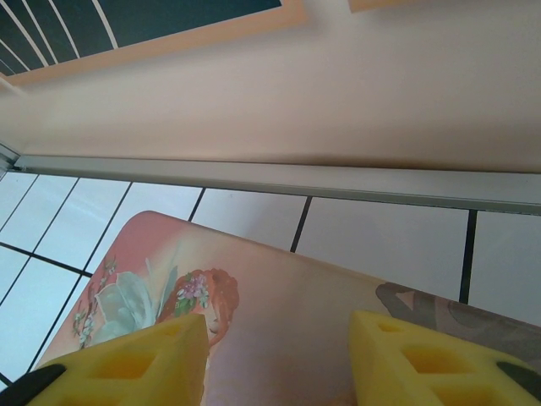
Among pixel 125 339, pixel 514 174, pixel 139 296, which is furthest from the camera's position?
pixel 514 174

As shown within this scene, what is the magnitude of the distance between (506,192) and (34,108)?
438mm

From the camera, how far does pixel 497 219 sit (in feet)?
0.578

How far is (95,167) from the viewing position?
1.271ft

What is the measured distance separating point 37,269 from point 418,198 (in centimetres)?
36.2

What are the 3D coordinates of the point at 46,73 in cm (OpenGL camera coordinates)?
(-19.4, 11.6, -28.6)

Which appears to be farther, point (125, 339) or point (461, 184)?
point (461, 184)

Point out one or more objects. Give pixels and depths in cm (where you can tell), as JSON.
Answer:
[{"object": "box lid", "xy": [287, 296]}, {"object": "back wall", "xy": [338, 101], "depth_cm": 20.1}]

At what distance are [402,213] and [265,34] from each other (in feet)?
0.423

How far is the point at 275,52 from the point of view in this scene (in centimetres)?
18.5

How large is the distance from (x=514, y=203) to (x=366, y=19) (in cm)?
12.4

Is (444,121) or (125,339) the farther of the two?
(444,121)

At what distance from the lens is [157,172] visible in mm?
329

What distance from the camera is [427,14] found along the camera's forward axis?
14.0cm

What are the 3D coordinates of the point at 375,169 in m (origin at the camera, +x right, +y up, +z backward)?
(0.071, 0.025, -0.225)

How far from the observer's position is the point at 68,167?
0.418 m

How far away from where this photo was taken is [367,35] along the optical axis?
15.8cm

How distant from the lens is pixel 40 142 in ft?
1.461
